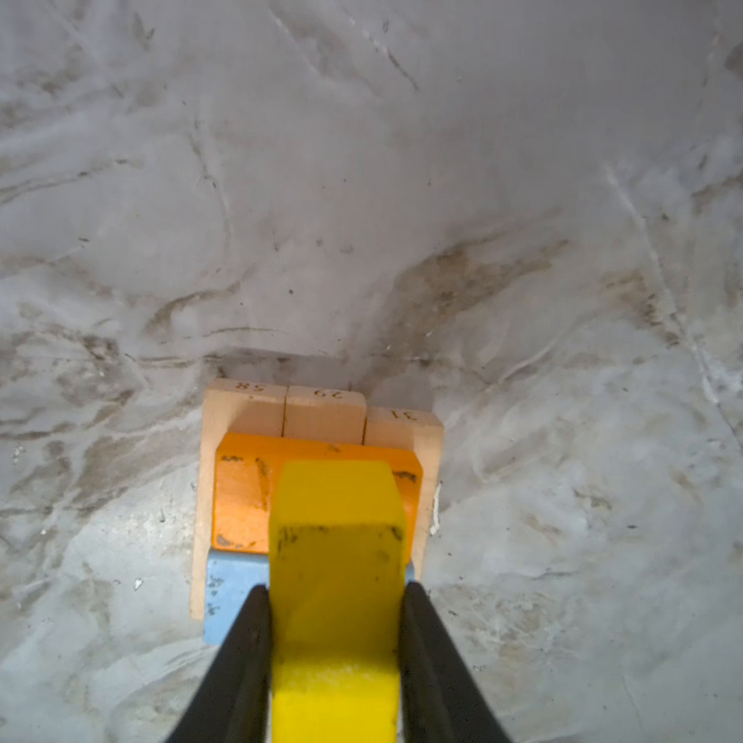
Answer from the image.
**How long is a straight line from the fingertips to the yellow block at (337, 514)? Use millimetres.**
It's 24mm.

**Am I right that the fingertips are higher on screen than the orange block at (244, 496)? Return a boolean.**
False.

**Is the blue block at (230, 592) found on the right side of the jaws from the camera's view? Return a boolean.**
false

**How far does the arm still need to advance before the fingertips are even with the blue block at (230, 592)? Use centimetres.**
2.0cm more.

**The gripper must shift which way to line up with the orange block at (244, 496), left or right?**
Left.

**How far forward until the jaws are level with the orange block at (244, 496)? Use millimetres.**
27mm from the fingertips.

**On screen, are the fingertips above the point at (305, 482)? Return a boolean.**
False.

